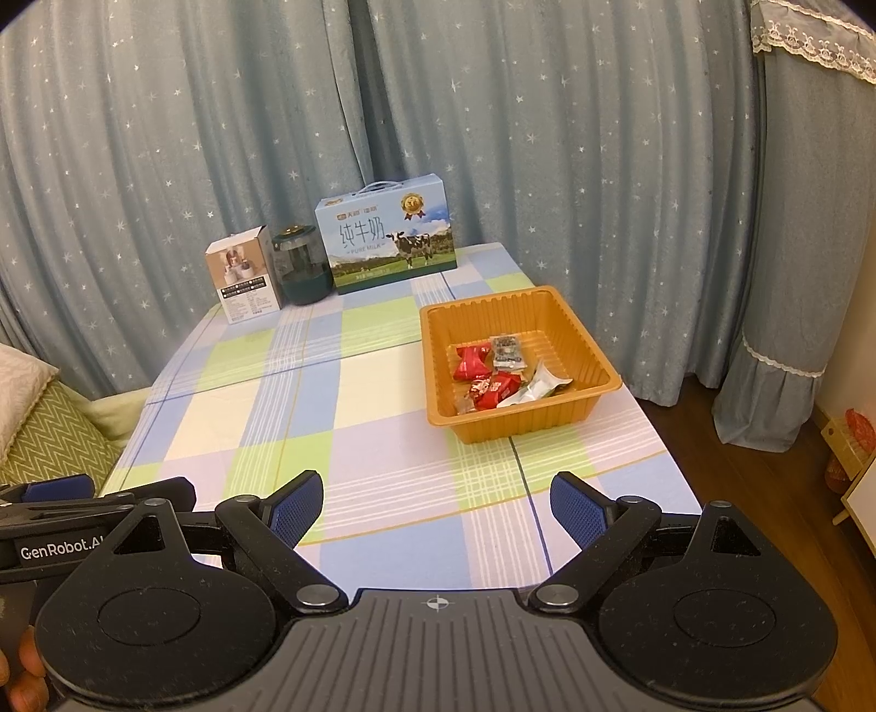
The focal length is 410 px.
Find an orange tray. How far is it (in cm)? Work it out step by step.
Pixel: (581, 329)
Edge pixels: (424, 379), (598, 347)
Size in the image = √((598 − 424)² + (379 − 347)²) = 177 px
True size ≈ 21.6 cm
Depth = focal length × true size ÷ size in the image = 410 × 21.6 ÷ 177 = 50.0 cm
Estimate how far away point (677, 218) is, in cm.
103.5
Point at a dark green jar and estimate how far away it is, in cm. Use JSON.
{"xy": [301, 271], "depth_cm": 84.9}
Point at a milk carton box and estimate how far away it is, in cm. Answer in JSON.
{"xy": [386, 241], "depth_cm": 83.8}
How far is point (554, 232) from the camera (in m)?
1.072
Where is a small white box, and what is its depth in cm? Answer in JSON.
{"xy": [241, 282], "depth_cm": 82.8}
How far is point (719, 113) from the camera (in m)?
0.844
